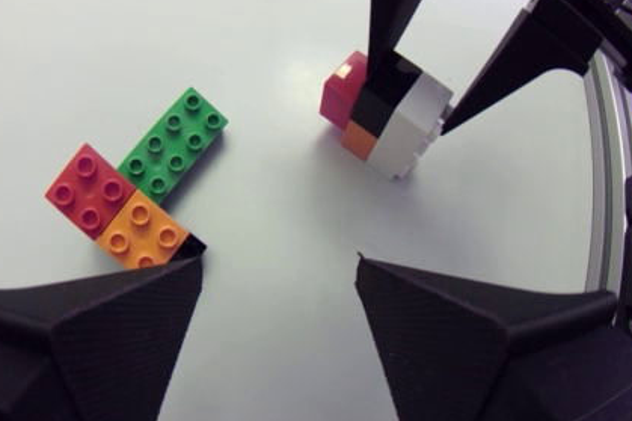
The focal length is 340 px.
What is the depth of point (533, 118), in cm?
21.4
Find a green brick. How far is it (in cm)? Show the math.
Position in the image: (166, 151)
Endpoints: (152, 127), (192, 162)
Apparent size = sqrt((192 - 152)^2 + (162 - 127)^2) = 53 px
Actual size: about 3.0 cm
Depth = focal length * actual size / apparent size = 340 * 3.0 / 53 = 19.2 cm
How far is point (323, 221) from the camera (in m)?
0.193
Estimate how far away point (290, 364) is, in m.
0.165
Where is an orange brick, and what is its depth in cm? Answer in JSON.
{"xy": [144, 237], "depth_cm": 14.1}
